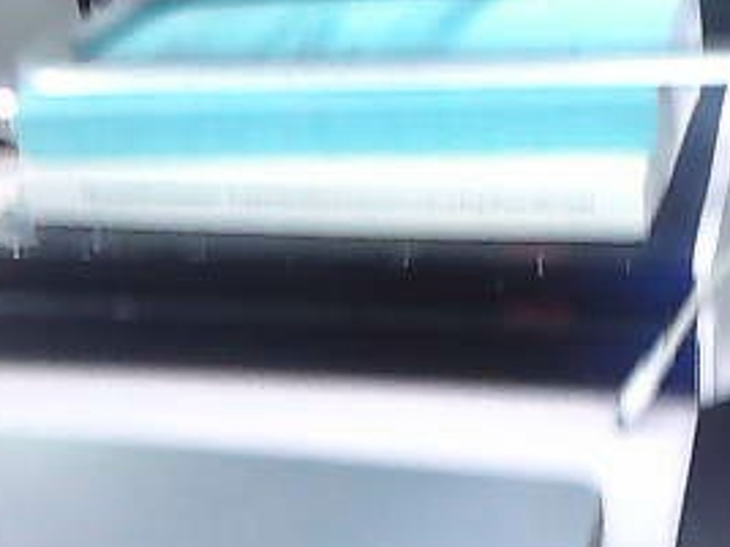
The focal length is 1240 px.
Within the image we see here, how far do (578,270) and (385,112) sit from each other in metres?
0.093

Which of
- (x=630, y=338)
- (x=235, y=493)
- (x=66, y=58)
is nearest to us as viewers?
(x=235, y=493)

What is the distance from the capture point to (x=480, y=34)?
19.49 inches

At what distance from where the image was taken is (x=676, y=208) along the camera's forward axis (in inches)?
17.41

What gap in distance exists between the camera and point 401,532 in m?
0.354

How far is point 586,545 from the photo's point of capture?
0.337 m

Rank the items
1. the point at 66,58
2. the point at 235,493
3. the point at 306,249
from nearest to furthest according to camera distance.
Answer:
the point at 235,493
the point at 306,249
the point at 66,58

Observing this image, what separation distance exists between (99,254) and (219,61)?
0.089 meters

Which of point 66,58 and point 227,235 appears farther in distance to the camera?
point 66,58

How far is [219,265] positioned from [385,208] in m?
0.065

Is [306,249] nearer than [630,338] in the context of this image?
No

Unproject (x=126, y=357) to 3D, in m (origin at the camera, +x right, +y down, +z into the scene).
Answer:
(-0.090, 0.032, 0.488)

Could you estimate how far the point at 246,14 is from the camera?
56.5 centimetres

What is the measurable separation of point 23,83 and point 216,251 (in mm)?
110

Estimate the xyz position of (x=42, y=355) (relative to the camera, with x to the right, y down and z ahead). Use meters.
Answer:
(-0.124, 0.031, 0.500)

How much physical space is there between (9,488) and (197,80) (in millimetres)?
168

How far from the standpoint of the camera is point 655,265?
413 millimetres

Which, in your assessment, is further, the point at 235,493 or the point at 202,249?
the point at 202,249

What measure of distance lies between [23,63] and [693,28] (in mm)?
284

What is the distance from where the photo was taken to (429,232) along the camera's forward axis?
1.489ft

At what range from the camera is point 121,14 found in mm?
584

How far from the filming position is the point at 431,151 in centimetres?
45.2

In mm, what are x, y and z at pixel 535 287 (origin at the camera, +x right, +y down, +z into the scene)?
(59, 5, 428)
